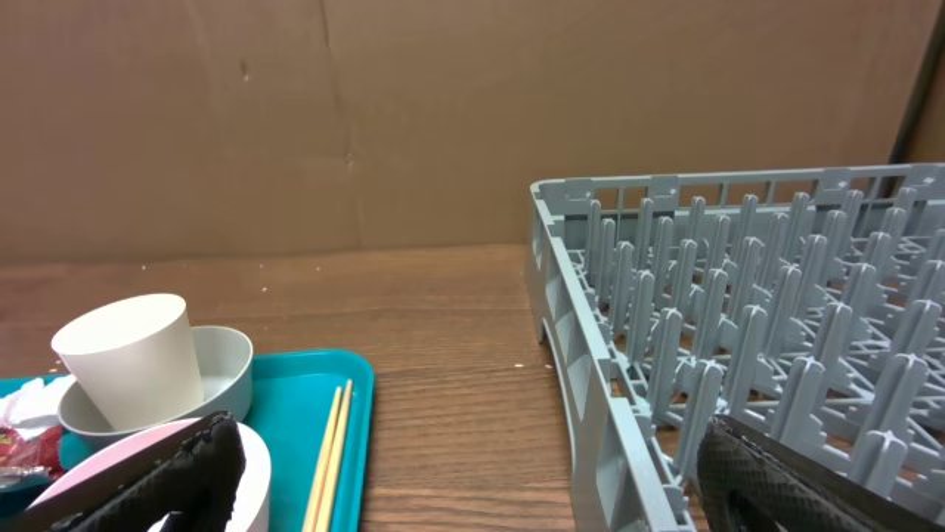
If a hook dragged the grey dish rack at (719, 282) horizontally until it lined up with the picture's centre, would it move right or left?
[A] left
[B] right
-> [A] left
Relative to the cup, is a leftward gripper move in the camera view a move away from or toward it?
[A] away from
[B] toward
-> [B] toward
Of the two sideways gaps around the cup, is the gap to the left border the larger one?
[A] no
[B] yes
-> [A] no
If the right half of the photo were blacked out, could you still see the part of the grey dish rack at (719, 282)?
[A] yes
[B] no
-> [B] no
